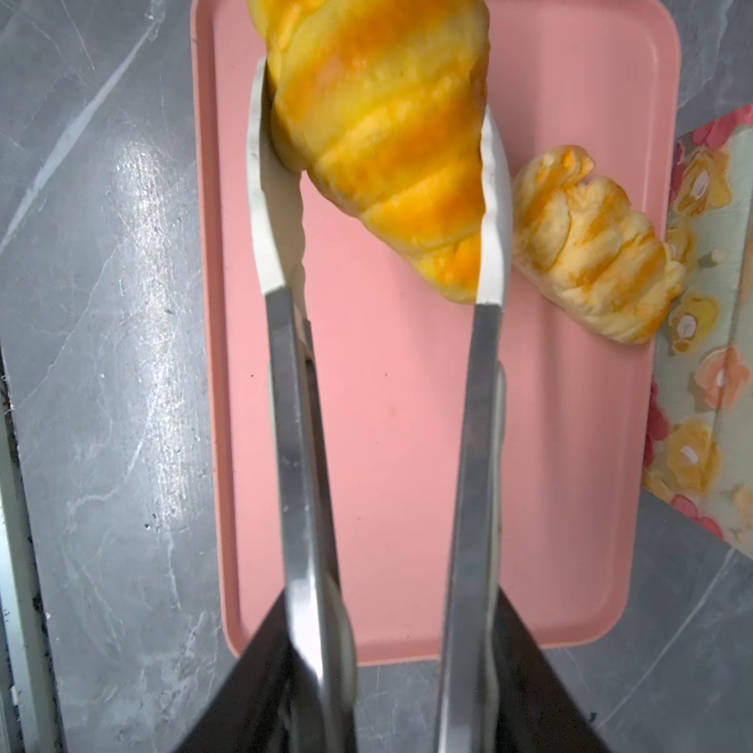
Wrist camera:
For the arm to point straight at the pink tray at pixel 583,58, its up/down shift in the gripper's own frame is 5 inches up.
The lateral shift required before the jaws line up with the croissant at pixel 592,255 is 4 inches right.
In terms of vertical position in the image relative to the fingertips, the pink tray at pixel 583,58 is further up.
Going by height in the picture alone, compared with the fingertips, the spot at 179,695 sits lower.
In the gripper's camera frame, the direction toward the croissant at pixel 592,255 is up.
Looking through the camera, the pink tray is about 10 inches away.
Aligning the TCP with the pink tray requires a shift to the right.
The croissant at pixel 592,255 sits 9 inches from the camera.
